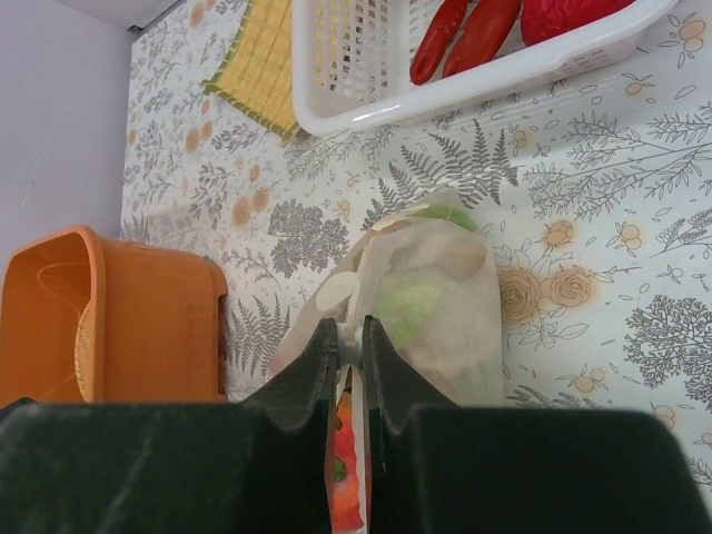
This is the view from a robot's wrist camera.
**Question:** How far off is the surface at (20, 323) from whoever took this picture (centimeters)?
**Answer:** 67.3

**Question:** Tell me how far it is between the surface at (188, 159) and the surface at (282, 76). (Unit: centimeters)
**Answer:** 22.7

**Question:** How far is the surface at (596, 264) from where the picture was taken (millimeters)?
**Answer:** 299

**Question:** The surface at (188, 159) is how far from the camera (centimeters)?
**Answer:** 66.3

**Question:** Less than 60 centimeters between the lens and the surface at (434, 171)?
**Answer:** Yes.

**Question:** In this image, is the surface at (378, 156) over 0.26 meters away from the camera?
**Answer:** Yes.

